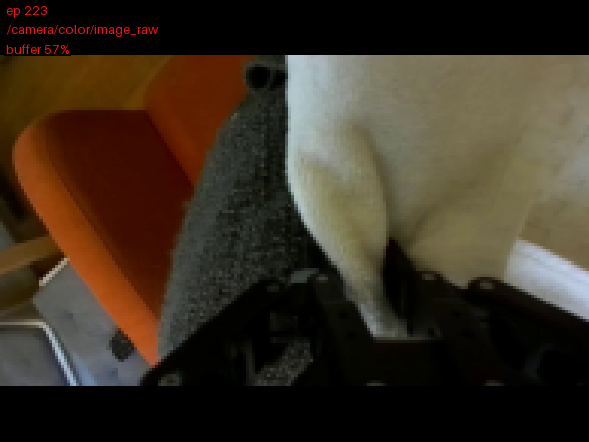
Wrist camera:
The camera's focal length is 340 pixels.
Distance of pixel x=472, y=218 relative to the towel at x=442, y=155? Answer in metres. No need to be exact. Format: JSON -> {"result_m": 0.03}
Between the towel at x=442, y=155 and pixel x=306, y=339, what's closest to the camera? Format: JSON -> {"result": "pixel x=306, y=339"}
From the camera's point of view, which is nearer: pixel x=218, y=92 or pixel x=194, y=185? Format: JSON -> {"result": "pixel x=218, y=92"}
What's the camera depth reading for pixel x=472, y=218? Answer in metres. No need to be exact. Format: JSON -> {"result_m": 0.15}
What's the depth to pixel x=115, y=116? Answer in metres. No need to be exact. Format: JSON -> {"result_m": 0.57}
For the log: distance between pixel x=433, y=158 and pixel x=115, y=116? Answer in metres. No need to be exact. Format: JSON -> {"result_m": 0.58}
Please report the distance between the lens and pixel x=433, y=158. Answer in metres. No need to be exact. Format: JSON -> {"result_m": 0.15}
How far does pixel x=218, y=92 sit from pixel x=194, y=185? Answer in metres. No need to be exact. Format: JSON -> {"result_m": 0.18}
